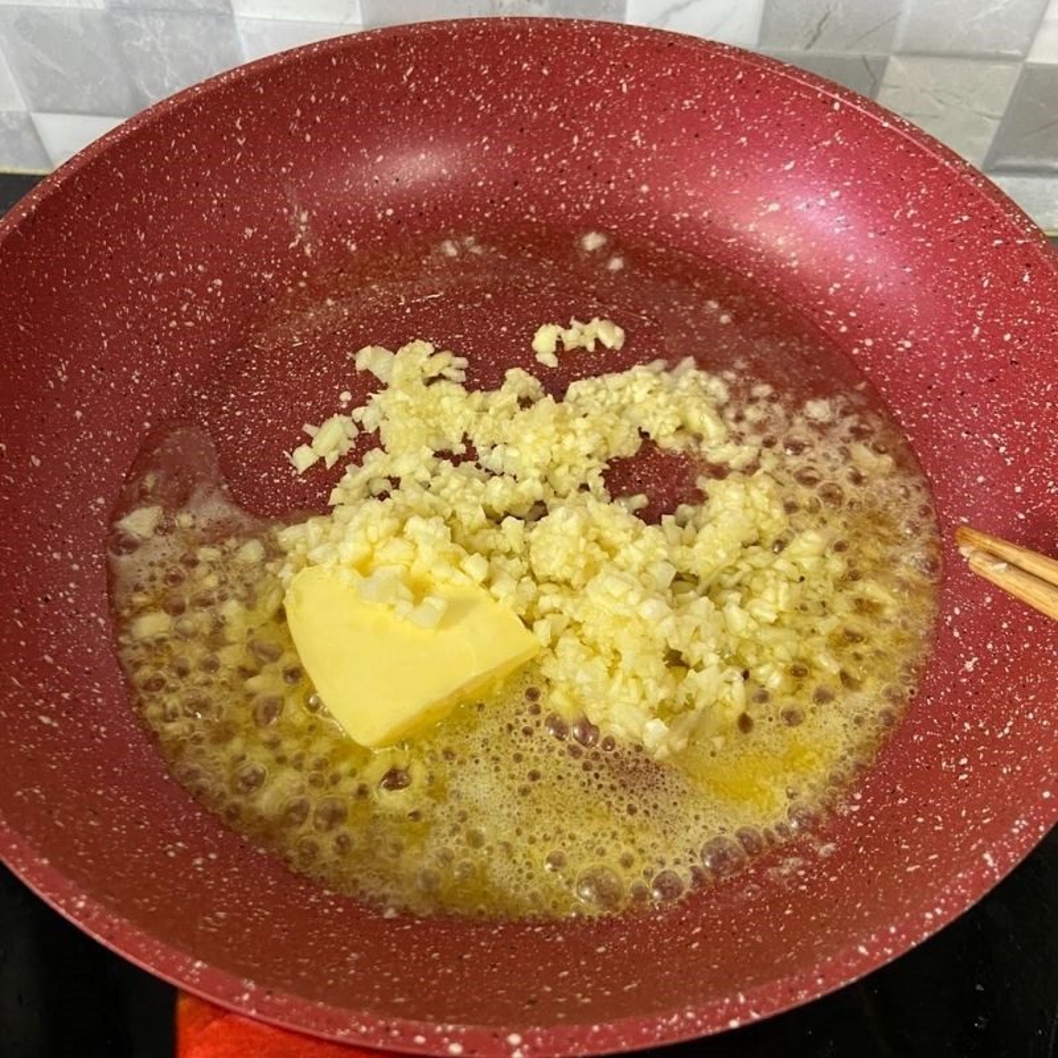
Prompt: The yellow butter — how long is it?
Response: Somewhere around 6.0cm.

